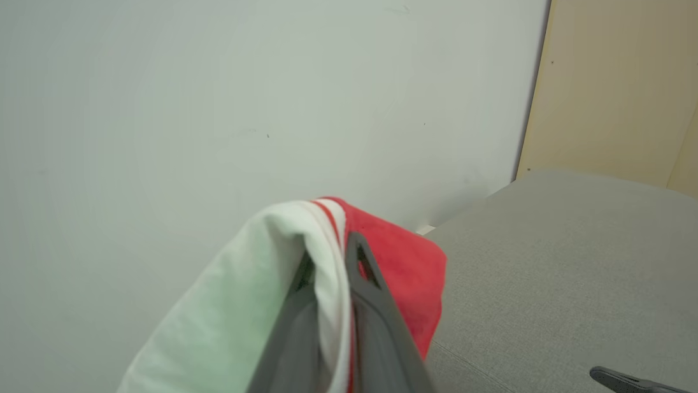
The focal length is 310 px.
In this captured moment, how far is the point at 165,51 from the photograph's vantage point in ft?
1.589

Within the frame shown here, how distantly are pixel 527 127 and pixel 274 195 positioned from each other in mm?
1338

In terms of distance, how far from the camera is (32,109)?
1.268 ft

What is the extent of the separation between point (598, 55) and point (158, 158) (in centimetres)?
156.5

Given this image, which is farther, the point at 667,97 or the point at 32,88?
the point at 667,97

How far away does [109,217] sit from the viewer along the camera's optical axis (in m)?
0.481

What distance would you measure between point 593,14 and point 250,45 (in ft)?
4.460

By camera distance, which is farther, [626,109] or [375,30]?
[626,109]

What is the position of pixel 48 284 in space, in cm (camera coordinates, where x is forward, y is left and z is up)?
(43.9, 47.2, -13.7)

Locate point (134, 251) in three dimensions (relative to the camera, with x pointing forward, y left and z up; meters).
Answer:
(0.518, 0.379, -0.097)

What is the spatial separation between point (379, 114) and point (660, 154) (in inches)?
44.34

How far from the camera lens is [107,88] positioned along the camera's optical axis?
44.2 cm

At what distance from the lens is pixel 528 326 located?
481mm

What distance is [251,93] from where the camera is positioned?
600mm

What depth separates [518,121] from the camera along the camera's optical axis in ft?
5.000

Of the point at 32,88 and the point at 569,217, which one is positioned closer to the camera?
the point at 32,88

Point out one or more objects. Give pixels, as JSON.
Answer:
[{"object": "clothing", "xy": [400, 254]}]

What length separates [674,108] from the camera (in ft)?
3.694
